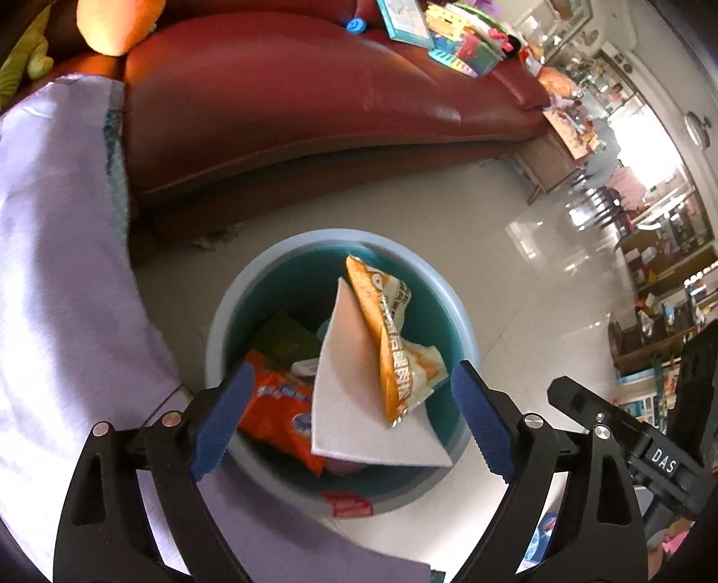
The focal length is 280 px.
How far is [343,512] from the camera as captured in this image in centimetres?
14.5

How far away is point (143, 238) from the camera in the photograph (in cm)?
34.6

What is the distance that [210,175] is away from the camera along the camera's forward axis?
0.32 m

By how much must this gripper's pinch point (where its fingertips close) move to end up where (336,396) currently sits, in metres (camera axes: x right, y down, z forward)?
(-0.009, 0.029, 0.029)

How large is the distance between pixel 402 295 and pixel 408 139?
0.45 m

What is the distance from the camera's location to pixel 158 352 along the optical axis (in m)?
0.15

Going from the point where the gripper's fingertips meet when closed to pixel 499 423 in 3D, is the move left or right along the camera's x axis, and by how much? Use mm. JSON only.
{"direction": "right", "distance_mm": 46}

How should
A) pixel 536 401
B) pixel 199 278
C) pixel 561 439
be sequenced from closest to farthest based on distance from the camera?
pixel 561 439, pixel 199 278, pixel 536 401

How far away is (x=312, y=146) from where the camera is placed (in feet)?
1.32

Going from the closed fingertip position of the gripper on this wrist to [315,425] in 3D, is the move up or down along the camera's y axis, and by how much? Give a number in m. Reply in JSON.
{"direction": "down", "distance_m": 0.037}

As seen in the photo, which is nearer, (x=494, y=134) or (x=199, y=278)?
(x=199, y=278)

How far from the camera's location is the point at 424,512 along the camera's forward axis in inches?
22.01

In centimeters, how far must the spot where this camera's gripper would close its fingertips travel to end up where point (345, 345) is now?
5.7

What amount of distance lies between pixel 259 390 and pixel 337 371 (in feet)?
0.17

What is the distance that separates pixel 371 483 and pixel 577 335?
157.8 cm

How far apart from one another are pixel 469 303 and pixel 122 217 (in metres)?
0.94

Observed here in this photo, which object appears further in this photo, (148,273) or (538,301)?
(538,301)

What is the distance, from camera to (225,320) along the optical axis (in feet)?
0.55

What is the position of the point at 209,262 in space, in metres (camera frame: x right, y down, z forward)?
(-0.339, -0.069, 0.597)

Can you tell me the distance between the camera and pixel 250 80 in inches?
11.43

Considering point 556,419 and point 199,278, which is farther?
point 556,419

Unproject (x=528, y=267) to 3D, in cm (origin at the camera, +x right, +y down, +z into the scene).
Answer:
(86.9, -11.8, 114.2)

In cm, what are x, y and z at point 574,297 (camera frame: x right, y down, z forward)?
(136.0, 3.8, 127.2)

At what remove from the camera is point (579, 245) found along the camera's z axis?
1648mm

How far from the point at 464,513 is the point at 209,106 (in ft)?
3.68

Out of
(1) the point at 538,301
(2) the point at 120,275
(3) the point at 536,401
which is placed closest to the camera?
(2) the point at 120,275

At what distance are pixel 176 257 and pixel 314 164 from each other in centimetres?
39.6
